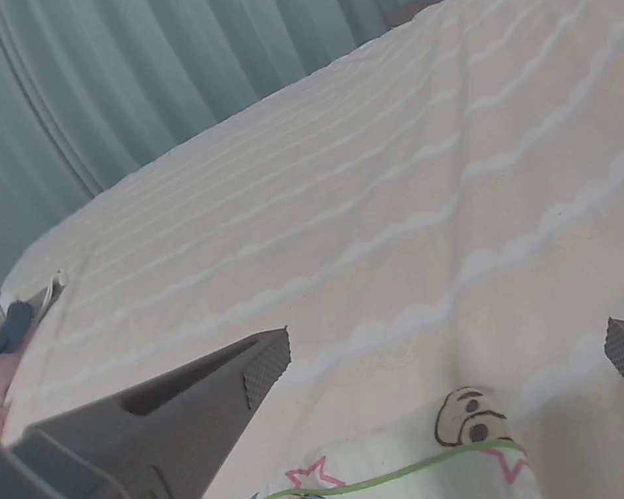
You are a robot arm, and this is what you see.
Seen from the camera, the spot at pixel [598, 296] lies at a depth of 13 cm.
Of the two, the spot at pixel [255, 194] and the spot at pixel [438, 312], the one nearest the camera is the spot at pixel [438, 312].
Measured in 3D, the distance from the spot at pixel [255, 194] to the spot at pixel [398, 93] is 23 cm.
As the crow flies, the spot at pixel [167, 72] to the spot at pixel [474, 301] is 135 cm.
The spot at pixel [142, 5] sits 102 cm from the camera.
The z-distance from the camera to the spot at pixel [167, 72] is 118 cm.
